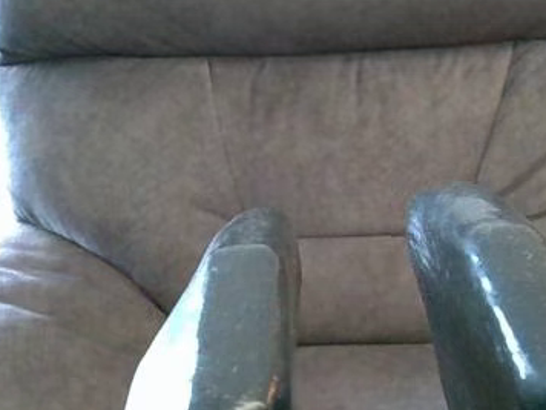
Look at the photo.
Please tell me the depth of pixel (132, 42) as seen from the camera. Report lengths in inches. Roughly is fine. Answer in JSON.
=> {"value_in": 26}
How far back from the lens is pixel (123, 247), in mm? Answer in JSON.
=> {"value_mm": 654}
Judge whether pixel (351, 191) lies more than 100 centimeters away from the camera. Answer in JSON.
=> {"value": false}
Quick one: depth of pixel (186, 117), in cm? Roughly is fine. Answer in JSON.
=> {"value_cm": 65}
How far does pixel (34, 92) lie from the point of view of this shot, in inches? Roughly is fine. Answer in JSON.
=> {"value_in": 27}
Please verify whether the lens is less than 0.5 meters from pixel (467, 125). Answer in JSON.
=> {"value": false}
